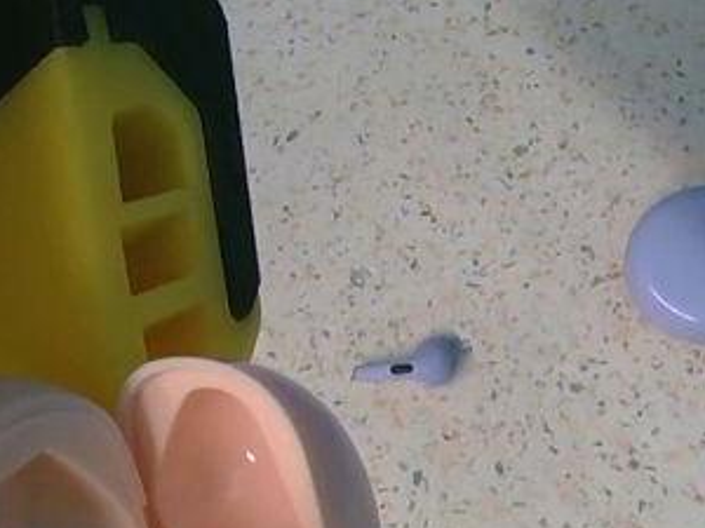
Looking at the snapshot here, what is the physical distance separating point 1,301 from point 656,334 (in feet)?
0.77

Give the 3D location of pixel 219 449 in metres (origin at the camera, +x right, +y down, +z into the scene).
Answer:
(-0.012, 0.017, 0.082)

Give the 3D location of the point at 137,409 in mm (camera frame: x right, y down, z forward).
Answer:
(-20, 14, 85)

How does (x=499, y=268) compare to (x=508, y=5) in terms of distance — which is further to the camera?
(x=508, y=5)

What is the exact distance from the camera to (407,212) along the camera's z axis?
12.90 inches

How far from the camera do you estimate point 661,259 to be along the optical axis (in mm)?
279

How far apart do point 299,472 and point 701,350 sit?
23.9 centimetres

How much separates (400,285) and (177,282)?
22.0 centimetres

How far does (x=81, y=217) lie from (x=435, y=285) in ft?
0.75

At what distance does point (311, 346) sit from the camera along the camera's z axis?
0.32m

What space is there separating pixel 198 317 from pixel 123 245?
0.01 m

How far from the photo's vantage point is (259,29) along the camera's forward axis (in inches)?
14.57

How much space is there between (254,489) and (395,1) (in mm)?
302

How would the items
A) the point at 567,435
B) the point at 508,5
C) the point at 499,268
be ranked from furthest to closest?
1. the point at 508,5
2. the point at 499,268
3. the point at 567,435

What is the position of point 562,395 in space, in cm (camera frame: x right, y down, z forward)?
(6.7, 4.2, 29.3)

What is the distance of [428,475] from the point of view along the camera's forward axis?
29.5cm

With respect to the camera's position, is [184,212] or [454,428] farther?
[454,428]

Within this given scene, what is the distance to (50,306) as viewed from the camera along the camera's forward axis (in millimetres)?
98

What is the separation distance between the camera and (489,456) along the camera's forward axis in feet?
0.96

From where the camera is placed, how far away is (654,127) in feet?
1.03

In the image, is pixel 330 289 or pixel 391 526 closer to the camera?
pixel 391 526

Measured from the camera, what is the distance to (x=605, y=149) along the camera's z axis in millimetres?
316

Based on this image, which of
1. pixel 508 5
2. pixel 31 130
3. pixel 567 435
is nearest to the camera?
pixel 31 130
